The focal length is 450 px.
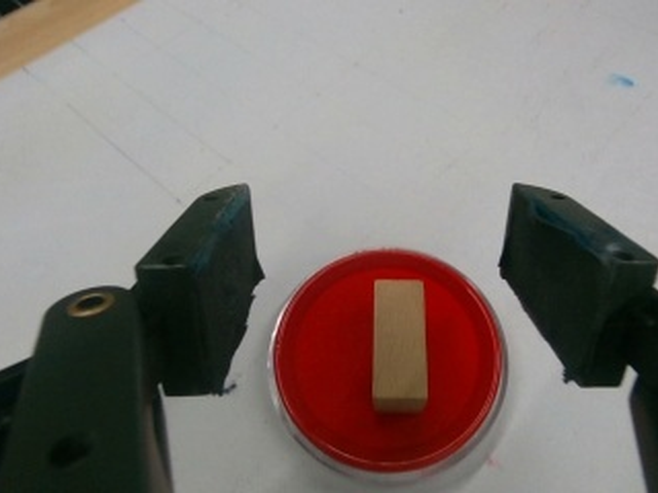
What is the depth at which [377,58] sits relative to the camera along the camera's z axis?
242 millimetres

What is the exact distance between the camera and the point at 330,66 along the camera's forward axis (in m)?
0.243

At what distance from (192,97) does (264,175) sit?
0.071 meters

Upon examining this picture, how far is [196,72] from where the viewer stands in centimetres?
25.1

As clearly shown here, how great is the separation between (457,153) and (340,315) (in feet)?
0.327

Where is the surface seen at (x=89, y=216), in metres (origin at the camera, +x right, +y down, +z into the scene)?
(-0.108, -0.014, 0.208)

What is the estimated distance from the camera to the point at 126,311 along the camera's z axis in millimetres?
73

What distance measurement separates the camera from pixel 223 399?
0.524ft

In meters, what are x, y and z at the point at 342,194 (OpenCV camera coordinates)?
(0.006, -0.023, 0.199)

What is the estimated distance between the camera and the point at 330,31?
0.845 ft

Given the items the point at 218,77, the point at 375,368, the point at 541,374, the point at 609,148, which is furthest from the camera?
the point at 218,77

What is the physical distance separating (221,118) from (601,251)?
0.198 m

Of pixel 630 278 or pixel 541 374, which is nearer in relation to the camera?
pixel 630 278

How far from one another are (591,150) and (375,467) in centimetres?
16.6

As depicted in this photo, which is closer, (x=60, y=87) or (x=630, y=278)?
(x=630, y=278)

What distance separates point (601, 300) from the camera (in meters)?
0.075

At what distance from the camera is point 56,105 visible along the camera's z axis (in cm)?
25.0

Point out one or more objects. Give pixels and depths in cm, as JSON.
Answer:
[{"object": "small wooden block", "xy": [399, 346], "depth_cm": 12.3}, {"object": "round red dish", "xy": [334, 360], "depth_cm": 14.9}]
